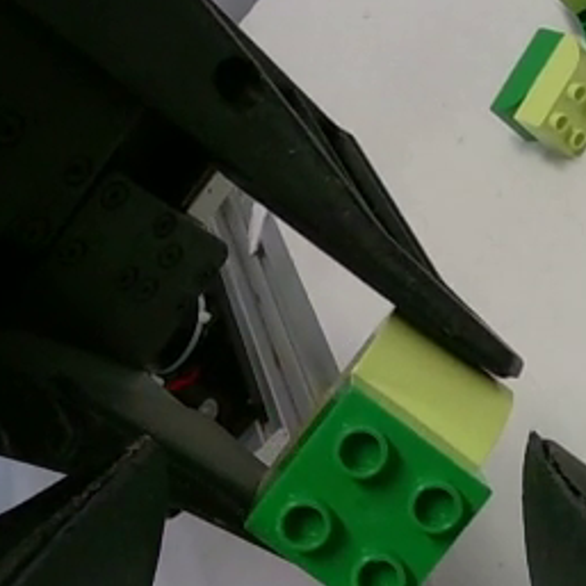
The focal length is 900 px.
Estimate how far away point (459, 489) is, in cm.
15.6
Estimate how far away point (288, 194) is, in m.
0.165
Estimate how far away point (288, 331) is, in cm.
55.8
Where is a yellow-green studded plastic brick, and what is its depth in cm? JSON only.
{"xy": [450, 400], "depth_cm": 17.8}
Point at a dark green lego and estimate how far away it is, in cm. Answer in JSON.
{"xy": [368, 502], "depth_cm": 15.5}
